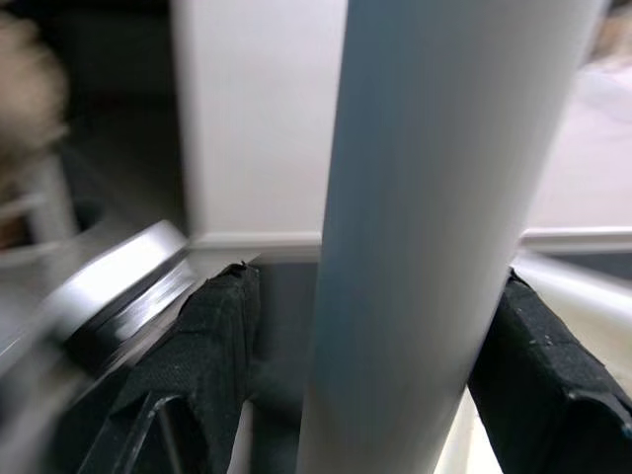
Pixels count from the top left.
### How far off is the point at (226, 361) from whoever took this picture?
It's roughly 7.4 cm from the lens.

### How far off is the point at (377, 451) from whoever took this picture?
It's roughly 7.7 cm from the lens.

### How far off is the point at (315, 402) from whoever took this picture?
It's roughly 8.0 cm from the lens.

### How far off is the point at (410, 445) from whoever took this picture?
It's roughly 7.7 cm from the lens.

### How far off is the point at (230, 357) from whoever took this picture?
It's roughly 7.6 cm from the lens.

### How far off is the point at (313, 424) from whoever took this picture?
It's roughly 8.3 cm from the lens.

